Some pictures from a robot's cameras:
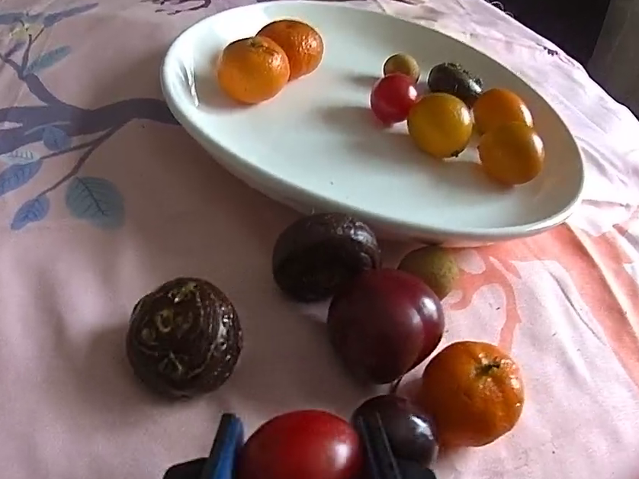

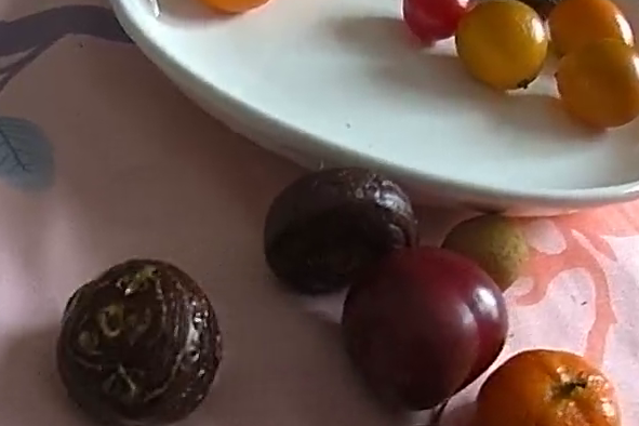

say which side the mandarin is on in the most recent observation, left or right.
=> right
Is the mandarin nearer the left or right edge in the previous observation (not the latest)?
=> right
